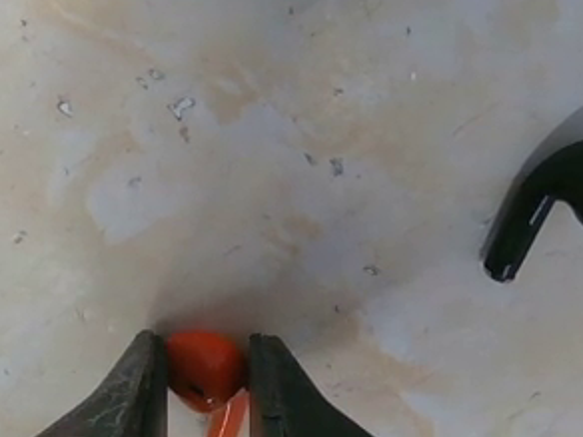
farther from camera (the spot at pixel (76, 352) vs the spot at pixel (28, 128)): spot at pixel (76, 352)
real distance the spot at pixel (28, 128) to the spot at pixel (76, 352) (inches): 1.8
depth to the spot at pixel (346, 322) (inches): 5.9
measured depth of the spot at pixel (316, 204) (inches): 5.5
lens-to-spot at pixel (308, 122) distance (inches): 5.2
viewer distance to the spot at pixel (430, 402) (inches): 6.4
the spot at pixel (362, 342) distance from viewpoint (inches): 6.0
